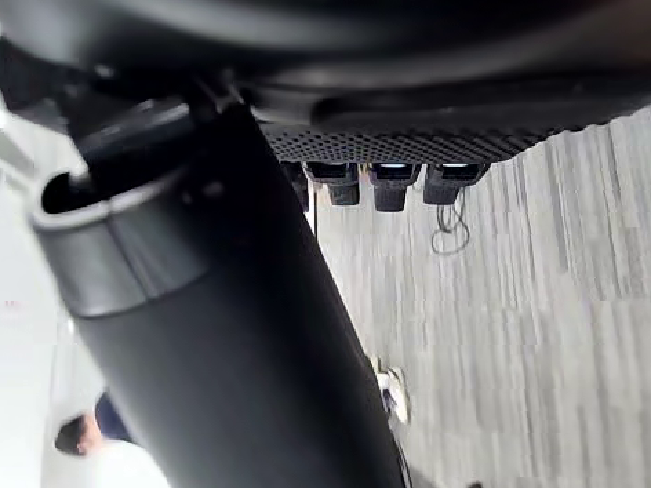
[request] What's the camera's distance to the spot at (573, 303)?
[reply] About 97.1 centimeters from the camera.
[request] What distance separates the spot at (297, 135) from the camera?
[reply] Its depth is about 7.3 centimeters.
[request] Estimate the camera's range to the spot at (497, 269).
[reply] I'd estimate 110.7 centimeters.
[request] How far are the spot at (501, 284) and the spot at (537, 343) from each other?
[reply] That's roughly 17.2 centimeters.
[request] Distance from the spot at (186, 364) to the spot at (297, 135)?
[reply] approx 4.1 centimeters
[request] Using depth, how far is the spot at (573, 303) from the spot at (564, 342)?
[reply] Around 9.6 centimeters, point to point.
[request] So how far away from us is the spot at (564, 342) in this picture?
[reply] The depth is 97.7 centimeters.
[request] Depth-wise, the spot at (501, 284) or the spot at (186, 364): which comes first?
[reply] The spot at (186, 364) is the nearer one.
